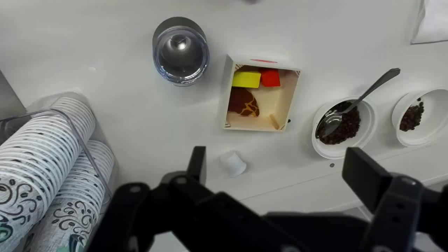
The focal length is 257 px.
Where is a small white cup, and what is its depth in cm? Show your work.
Position in the image: (233, 163)
Opposite edges: (224, 153), (239, 173)
Size in the image = √((239 − 224)² + (173 − 153)²) = 25 px
Actual size ≈ 6.1 cm
Distance from the camera = focal length × actual size / size in the image = 257 × 6.1 / 25 = 62.7 cm
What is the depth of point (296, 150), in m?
0.632
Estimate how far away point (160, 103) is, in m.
0.512
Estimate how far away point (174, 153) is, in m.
0.572
